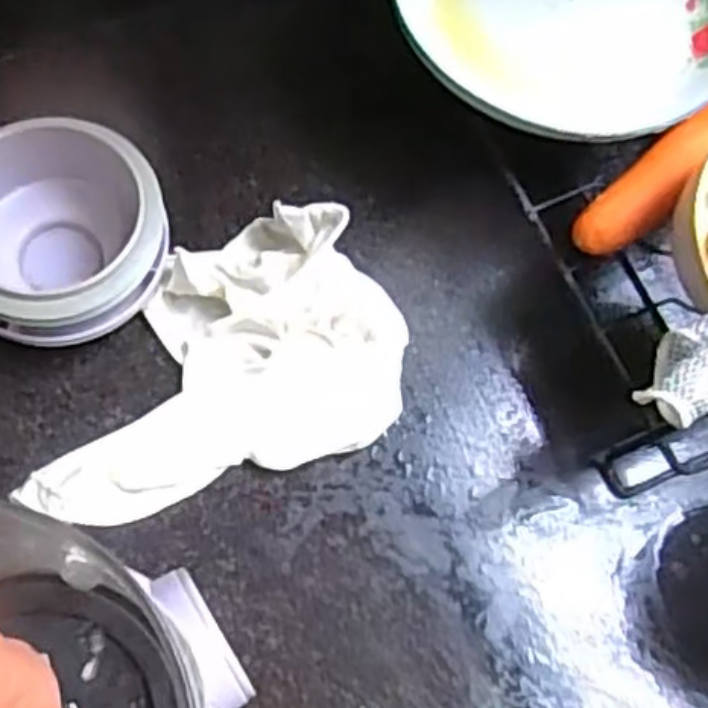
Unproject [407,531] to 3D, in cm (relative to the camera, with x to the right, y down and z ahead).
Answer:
(2.7, 9.2, 48.3)

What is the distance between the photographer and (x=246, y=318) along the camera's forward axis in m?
0.489

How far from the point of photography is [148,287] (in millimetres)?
472

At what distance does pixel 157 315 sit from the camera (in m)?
0.500

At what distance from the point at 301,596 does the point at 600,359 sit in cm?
21.0

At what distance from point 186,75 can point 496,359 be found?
0.861 feet

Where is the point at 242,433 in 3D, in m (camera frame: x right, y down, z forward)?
(-0.058, 0.041, 0.476)

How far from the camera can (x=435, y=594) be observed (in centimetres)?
47.5

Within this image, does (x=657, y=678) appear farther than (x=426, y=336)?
No

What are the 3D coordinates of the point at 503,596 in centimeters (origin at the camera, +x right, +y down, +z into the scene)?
(7.5, 12.3, 47.9)

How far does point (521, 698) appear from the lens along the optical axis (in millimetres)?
463

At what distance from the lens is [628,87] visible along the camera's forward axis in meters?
0.516

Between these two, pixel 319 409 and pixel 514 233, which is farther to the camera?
pixel 514 233

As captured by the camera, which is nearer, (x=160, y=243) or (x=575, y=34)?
(x=160, y=243)

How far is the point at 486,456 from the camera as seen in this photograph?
0.503m

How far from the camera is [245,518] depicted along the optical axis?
47.4 centimetres

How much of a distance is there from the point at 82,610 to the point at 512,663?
0.763 ft

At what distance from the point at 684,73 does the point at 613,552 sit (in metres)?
0.251

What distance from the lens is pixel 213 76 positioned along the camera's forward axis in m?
0.592

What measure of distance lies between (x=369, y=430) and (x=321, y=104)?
25.1 cm

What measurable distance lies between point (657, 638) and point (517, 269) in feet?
0.683
